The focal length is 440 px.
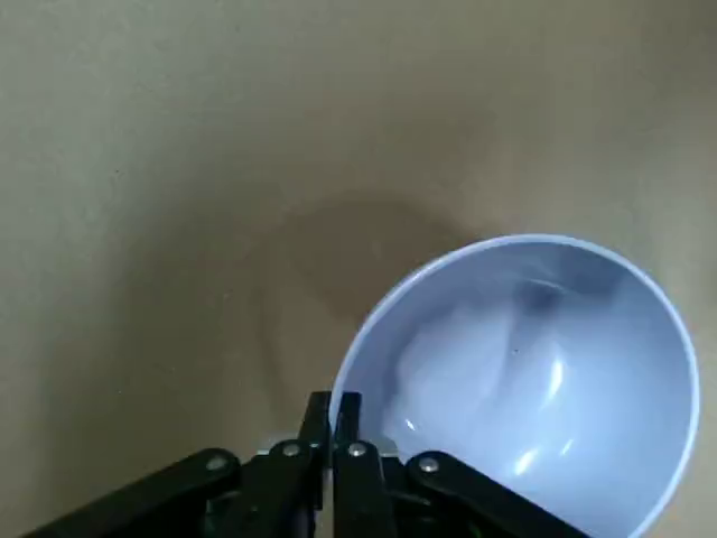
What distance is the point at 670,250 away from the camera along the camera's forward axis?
213 millimetres

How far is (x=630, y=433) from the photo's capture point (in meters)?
0.16

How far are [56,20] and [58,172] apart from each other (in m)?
0.06

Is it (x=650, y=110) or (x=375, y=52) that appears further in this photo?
(x=650, y=110)

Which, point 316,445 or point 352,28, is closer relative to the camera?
point 316,445

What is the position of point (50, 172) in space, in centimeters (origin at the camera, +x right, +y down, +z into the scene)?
(-12.0, -4.0, 16.7)

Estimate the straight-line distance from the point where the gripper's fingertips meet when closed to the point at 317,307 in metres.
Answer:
0.05

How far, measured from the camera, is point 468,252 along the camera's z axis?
12.9 cm

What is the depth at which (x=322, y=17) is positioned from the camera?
17.4 centimetres

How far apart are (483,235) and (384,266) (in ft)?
0.16

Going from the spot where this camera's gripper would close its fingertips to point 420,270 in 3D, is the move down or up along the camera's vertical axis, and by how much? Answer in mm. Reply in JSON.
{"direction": "up", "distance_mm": 52}

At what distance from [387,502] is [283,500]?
0.069 feet

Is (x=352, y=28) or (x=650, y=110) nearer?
(x=352, y=28)

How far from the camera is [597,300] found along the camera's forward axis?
15.4 cm

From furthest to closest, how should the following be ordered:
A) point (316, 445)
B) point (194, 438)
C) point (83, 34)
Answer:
point (194, 438), point (83, 34), point (316, 445)

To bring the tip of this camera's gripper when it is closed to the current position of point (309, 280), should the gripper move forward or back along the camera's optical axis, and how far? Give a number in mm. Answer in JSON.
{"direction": "forward", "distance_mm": 35}

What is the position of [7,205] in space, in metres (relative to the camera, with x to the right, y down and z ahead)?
(-0.136, -0.027, 0.166)

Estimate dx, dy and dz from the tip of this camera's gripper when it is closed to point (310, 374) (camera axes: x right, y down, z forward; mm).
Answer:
(-14, -5, 42)

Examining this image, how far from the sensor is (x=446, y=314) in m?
0.17

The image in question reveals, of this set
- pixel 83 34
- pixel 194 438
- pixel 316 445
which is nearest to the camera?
pixel 316 445

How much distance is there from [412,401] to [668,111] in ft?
0.59

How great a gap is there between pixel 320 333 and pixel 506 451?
93 mm

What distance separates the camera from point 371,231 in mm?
192

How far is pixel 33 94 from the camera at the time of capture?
160 millimetres

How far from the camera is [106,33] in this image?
16.4 cm

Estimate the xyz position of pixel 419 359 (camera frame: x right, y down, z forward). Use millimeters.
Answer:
(24, 34, 174)
